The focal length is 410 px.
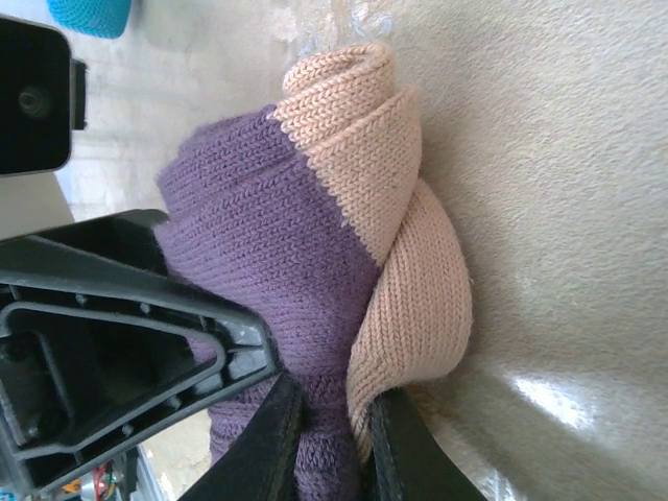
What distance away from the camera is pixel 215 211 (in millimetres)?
80

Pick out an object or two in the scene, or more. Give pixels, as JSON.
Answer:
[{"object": "light-blue cylinder", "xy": [92, 15]}]

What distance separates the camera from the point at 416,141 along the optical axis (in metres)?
0.08

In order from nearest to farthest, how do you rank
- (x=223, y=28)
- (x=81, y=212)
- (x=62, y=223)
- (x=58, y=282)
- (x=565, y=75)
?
(x=565, y=75), (x=58, y=282), (x=62, y=223), (x=223, y=28), (x=81, y=212)

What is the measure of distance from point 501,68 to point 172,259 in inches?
3.13

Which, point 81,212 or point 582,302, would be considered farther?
point 81,212

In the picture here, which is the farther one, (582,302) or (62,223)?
(62,223)

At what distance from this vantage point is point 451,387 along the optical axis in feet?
0.31

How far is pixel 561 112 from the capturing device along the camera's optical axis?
7.1 centimetres

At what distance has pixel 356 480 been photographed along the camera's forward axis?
8.0cm

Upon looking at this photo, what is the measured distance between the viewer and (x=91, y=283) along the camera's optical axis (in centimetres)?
9.2

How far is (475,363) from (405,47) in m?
0.07

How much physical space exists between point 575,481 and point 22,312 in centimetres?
12.2

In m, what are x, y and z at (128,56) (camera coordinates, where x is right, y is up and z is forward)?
(-0.138, 0.131, 0.278)

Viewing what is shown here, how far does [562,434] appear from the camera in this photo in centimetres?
7.5

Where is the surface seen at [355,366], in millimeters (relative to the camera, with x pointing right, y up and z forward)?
(5, -23, 79)

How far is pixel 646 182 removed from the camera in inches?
2.45

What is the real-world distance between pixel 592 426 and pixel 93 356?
11.8 cm
